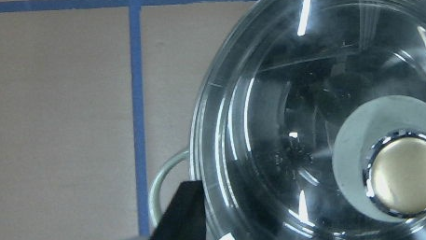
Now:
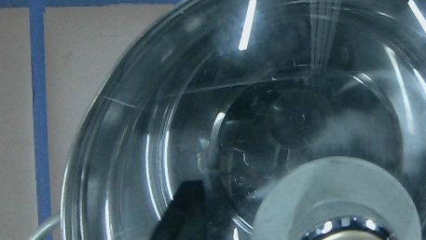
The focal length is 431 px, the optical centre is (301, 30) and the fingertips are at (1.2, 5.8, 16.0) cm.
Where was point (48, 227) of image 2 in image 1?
[171, 165]
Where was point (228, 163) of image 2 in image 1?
[292, 130]
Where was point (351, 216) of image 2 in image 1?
[406, 129]
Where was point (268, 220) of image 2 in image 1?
[345, 141]
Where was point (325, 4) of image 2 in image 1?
out of view
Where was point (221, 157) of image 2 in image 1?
[287, 123]
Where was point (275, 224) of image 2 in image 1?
[350, 144]
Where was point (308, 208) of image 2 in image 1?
[374, 131]
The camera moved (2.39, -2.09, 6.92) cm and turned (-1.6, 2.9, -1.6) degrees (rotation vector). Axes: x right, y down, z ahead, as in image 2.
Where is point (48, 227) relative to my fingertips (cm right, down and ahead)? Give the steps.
In image 1: (171, 165)
Lens distortion: small
Corrected for the turn = (171, 165) rotated by (1.6, -2.9, 1.6) degrees = (144, 150)
Parallax in x = 144 - 48 = 96 px
Pixels from centre = 144 - 301 = -157 px
Depth = (focal length * move right - pixels from centre * move ahead) / parallax = (431 * 2.39 - (-157) * 6.92) / 96 = (1030.09 - (-1086.44)) / 96 = 2116.53 / 96 = 22.0 cm
Right of the camera = (x - centre x) * depth / focal length = (48 - 301) * 22.0 / 431 = -12.9 cm
Down from the camera = (y - centre y) * depth / focal length = (227 - 30) * 22.0 / 431 = 10.1 cm
From the fingertips = (right, down, depth) - fingertips = (-12.9, 10.1, 22.0) - (1.2, 5.8, 16.0) = (-14.1, 4.3, 6.0) cm
Would the fingertips close on that exact spot? no
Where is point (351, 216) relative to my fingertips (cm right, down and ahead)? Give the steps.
In image 1: (406, 129)
Lens distortion: small
Corrected for the turn = (406, 129) rotated by (1.6, -2.9, 1.6) degrees = (380, 118)
Parallax in y = 118 - 216 = -98 px
Pixels from centre = 118 - 30 = 88 px
Depth = (focal length * move down - pixels from centre * move ahead) / parallax = (431 * (-2.09) - 88 * 6.92) / (-98) = (-900.79 - 608.96) / (-98) = -1509.75 / (-98) = 15.4 cm
Right of the camera = (x - centre x) * depth / focal length = (351 - 301) * 15.4 / 431 = 1.8 cm
Down from the camera = (y - centre y) * depth / focal length = (216 - 30) * 15.4 / 431 = 6.6 cm
From the fingertips = (right, down, depth) - fingertips = (1.8, 6.6, 15.4) - (1.2, 5.8, 16.0) = (0.6, 0.8, -0.6) cm
Would the fingertips close on that exact spot? yes
